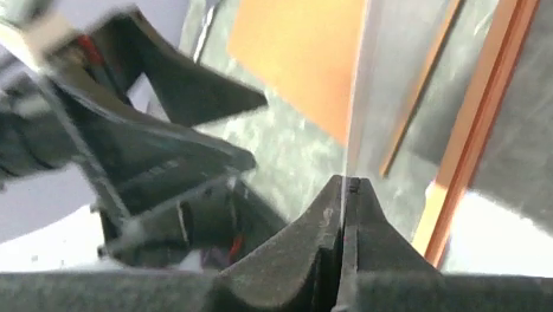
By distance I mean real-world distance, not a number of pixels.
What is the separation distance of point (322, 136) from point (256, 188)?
132 mm

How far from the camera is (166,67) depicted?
0.397m

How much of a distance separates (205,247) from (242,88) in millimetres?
263

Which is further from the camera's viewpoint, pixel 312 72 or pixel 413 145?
pixel 312 72

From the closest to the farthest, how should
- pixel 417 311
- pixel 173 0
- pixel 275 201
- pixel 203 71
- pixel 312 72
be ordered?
pixel 417 311, pixel 203 71, pixel 312 72, pixel 275 201, pixel 173 0

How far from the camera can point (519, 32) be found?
343 millimetres

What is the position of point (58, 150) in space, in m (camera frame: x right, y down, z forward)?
(-0.135, -0.004, 0.354)

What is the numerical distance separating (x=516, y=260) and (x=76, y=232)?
16.39 inches

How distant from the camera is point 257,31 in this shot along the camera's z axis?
2.038 feet

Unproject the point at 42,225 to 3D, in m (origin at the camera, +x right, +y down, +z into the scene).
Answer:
(-0.347, 0.102, 0.858)

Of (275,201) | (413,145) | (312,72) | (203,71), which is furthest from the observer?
(275,201)

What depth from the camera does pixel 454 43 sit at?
15.52 inches

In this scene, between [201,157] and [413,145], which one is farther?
[413,145]

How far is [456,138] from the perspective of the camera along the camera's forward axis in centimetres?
37.2

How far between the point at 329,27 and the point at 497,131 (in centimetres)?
22.0

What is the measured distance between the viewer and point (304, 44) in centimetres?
54.7

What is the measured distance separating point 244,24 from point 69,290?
2.073 ft

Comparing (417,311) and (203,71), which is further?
(203,71)

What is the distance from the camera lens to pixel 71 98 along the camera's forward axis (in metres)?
0.294

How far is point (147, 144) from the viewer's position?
314 millimetres

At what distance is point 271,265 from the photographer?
8.4 centimetres

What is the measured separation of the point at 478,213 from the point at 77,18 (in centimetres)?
60.5

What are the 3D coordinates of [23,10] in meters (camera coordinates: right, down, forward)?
(-0.137, -0.081, 0.305)
